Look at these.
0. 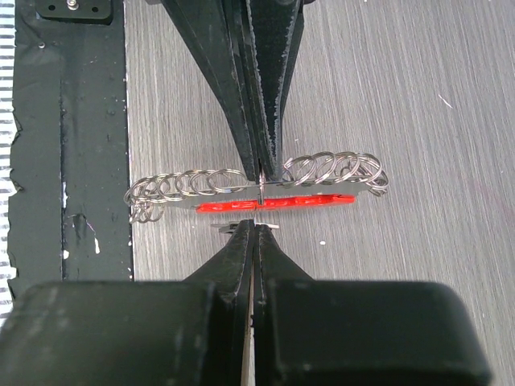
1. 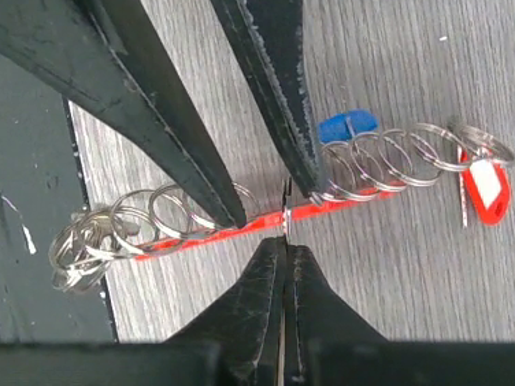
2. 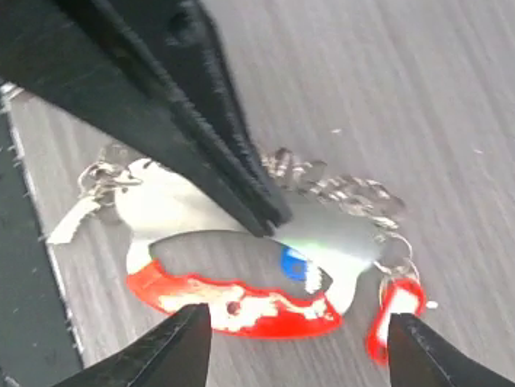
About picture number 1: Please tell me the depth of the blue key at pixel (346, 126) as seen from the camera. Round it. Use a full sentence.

Along the camera's viewing axis, the blue key at pixel (346, 126) is 23 cm out.

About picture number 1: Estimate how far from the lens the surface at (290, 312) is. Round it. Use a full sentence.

The depth of the surface at (290, 312) is 9 cm.

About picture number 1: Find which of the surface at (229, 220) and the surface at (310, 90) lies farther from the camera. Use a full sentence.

Comparing the surface at (229, 220) with the surface at (310, 90), the object at greater depth is the surface at (310, 90).

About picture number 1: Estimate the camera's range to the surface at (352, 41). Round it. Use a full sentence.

Seen from the camera, the surface at (352, 41) lies at a depth of 24 cm.

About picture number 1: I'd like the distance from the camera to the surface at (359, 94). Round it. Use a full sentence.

In camera coordinates, the surface at (359, 94) has a depth of 24 cm.

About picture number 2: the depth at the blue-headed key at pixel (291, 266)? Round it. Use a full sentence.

The range from the camera to the blue-headed key at pixel (291, 266) is 31 cm.

